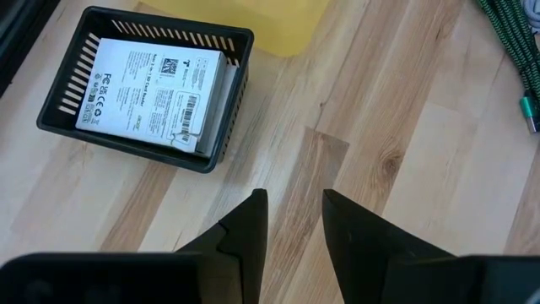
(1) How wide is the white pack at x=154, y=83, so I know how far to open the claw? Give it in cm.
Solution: About 8.2cm
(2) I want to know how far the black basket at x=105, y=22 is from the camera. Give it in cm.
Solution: About 23.7cm
